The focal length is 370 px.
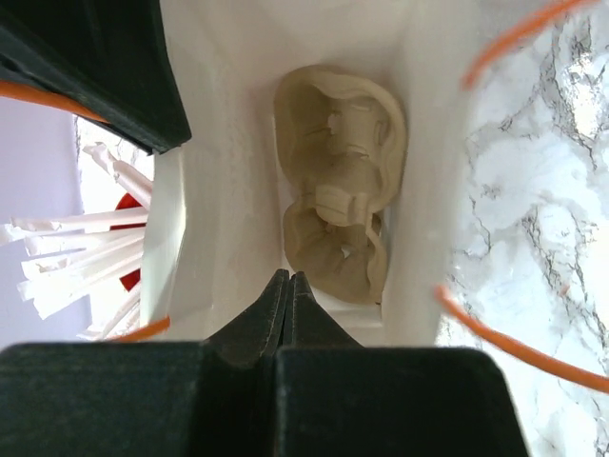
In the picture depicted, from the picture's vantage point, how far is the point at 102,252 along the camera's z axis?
29.9 centimetres

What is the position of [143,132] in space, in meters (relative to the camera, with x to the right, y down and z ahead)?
(-0.055, -0.034, 0.125)

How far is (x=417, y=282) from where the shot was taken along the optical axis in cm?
36.2

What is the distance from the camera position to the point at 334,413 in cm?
3.0

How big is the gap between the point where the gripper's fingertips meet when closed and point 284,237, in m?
0.229

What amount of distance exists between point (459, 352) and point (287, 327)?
0.200ft

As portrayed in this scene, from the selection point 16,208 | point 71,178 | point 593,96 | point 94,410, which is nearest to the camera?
point 94,410

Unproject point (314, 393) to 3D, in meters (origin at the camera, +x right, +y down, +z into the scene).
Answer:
(0.001, 0.014, 0.031)

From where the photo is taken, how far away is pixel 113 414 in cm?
3.0

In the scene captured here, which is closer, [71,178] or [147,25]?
[147,25]

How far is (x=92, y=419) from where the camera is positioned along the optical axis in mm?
30

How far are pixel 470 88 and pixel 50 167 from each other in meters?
0.568

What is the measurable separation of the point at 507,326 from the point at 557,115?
0.192m

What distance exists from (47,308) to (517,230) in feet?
1.284

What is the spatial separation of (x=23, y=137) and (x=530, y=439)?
2.310 feet

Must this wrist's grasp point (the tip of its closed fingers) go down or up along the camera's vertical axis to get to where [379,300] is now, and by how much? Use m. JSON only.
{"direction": "down", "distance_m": 0.048}

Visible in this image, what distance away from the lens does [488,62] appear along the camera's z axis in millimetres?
339

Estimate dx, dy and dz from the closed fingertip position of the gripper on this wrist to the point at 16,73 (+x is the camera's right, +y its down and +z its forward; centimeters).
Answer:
(-7.1, -6.1, -5.2)

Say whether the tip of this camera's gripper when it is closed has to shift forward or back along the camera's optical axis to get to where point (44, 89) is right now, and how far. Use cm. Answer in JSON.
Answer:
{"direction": "back", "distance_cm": 4.5}

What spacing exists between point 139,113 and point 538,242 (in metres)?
0.340

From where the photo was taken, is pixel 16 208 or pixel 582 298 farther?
pixel 16 208

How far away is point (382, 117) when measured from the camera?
1.053ft

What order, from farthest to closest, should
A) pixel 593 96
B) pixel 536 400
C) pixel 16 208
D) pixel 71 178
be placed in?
pixel 71 178, pixel 16 208, pixel 536 400, pixel 593 96

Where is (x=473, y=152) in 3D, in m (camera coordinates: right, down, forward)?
(0.156, -0.075, 0.349)

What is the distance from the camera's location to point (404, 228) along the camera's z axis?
0.364 m

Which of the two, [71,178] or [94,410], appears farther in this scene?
[71,178]

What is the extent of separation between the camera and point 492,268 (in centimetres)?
34.7
